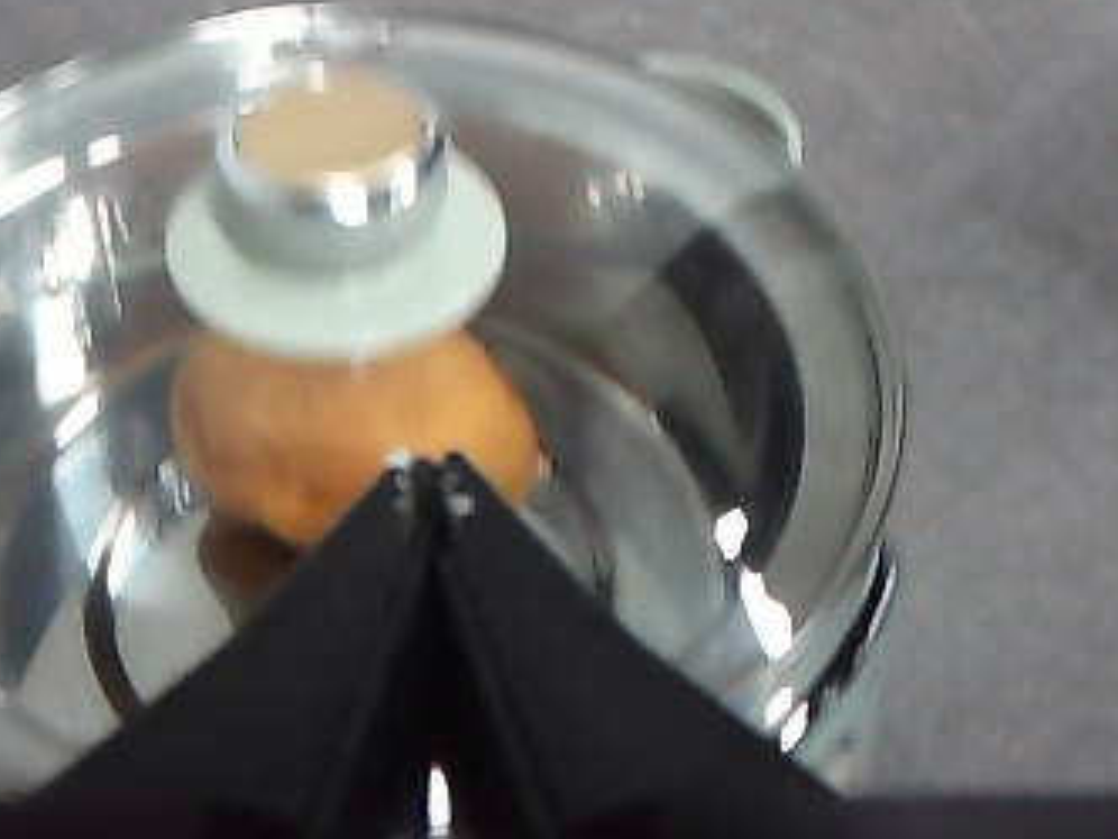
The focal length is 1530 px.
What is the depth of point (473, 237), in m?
0.313
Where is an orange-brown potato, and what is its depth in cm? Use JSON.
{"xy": [281, 439], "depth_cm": 36.4}
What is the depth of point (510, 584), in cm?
10.4
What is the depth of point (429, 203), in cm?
30.3
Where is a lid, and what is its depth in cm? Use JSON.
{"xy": [311, 180], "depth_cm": 28.9}
